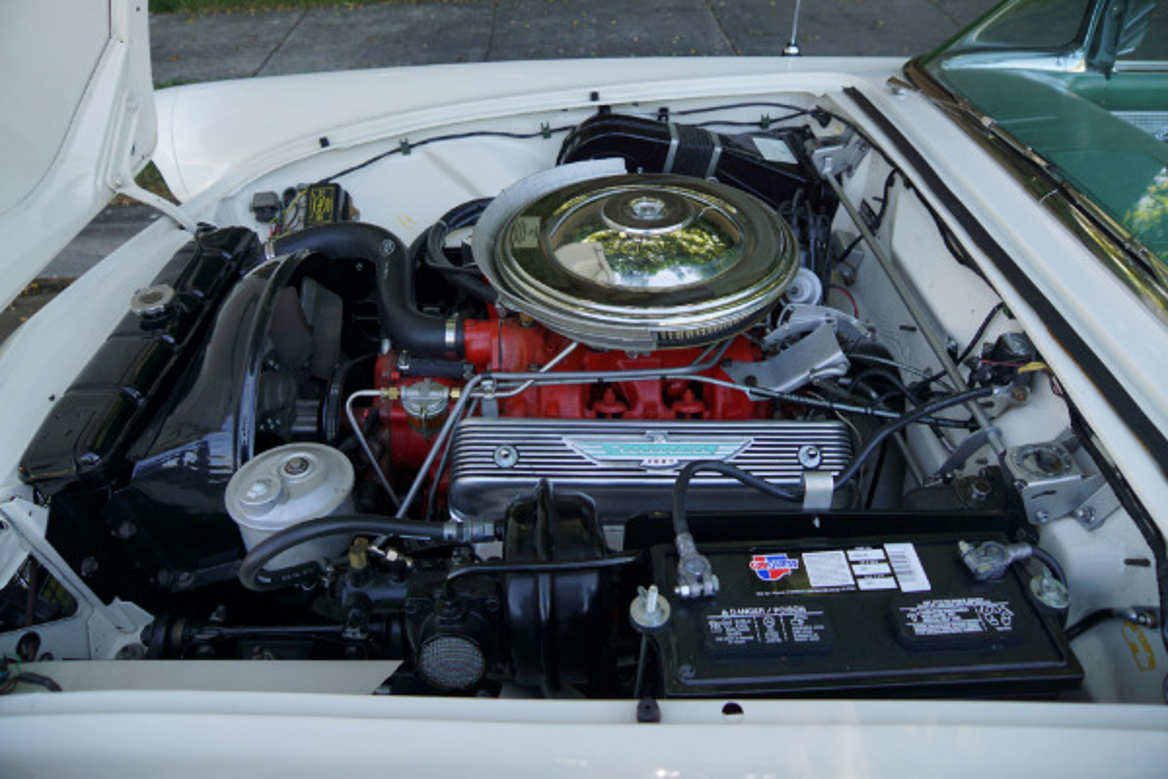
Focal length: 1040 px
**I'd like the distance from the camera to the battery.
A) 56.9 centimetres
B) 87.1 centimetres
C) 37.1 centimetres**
B

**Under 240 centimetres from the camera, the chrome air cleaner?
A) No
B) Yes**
B

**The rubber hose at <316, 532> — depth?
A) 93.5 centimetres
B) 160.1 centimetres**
A

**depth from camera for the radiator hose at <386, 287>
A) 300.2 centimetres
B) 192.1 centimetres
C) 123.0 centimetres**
C

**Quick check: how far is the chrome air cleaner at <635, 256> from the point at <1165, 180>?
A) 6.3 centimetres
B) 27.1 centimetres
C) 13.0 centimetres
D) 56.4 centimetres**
D

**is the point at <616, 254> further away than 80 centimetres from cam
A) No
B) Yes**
B

